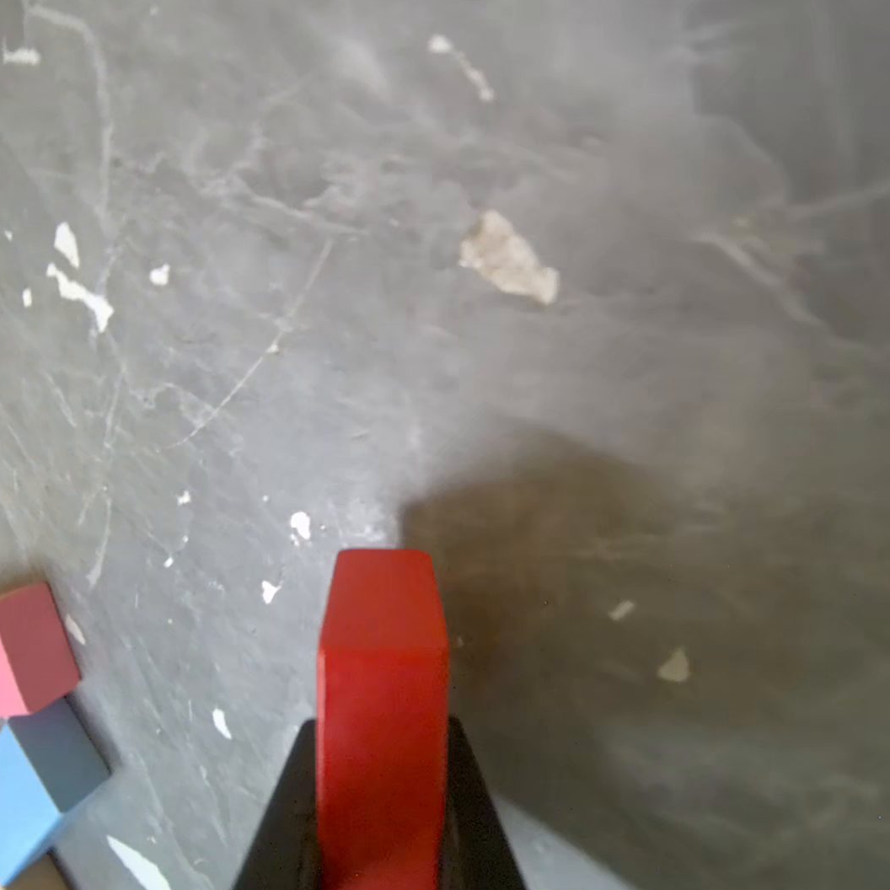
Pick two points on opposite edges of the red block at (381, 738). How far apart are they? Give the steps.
Physical span ≈ 1.4 cm
Edge pixels: (317, 738), (446, 740)
Span in pixels = √((446 - 317)² + (740 - 738)²) = 129 px
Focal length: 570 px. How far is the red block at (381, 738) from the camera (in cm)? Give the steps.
Distance from the camera = focal length × physical span / span in pixels = 570 × 1.4 / 129 = 6.2 cm
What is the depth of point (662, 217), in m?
0.07
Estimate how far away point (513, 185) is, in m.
0.08
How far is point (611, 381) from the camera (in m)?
0.08
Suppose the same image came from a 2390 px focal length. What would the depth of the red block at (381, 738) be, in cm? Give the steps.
Distance from the camera = focal length × physical span / span in pixels = 2390 × 1.4 / 129 = 25.9 cm
